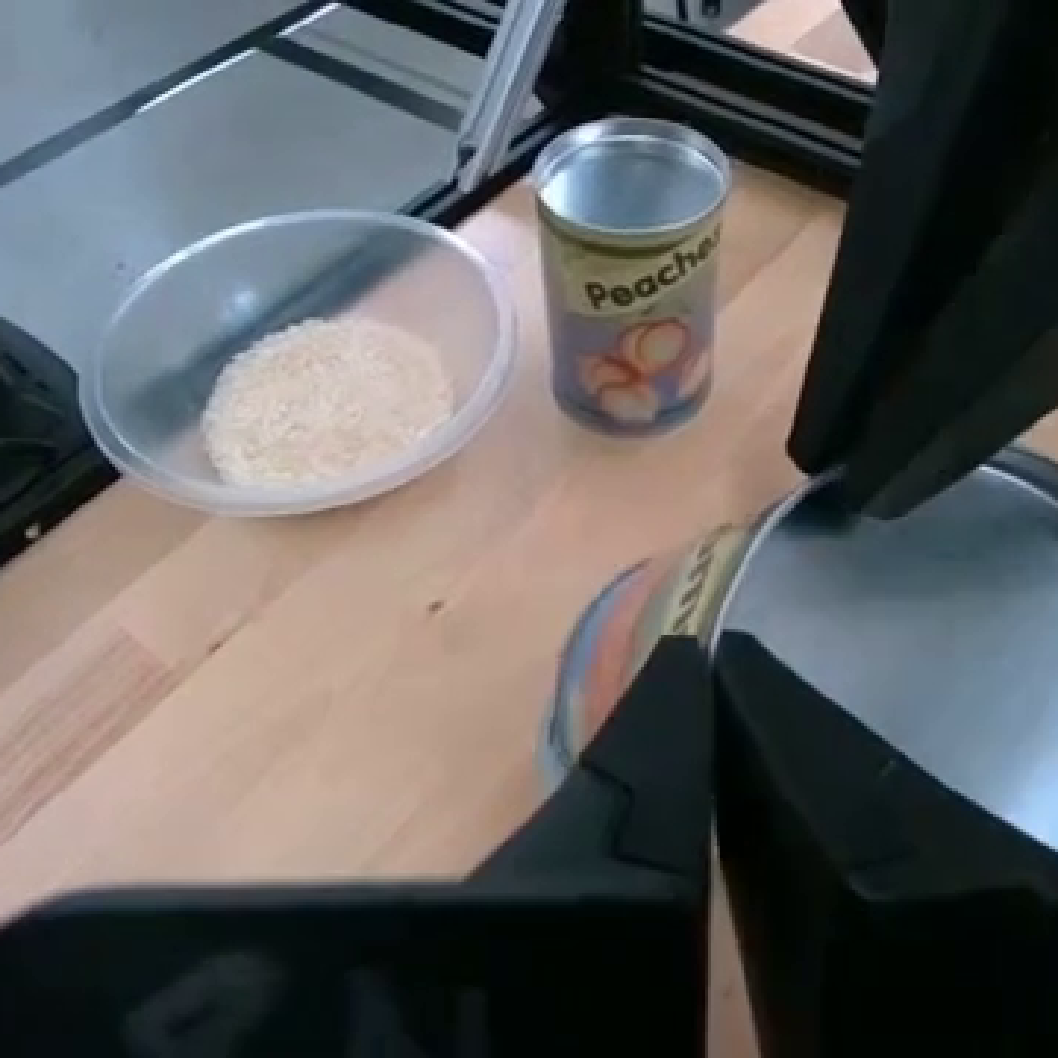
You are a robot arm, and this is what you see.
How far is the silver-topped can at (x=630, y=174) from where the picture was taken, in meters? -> 0.329 m
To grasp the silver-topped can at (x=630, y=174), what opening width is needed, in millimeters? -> 60 mm
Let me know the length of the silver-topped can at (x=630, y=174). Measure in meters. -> 0.115 m
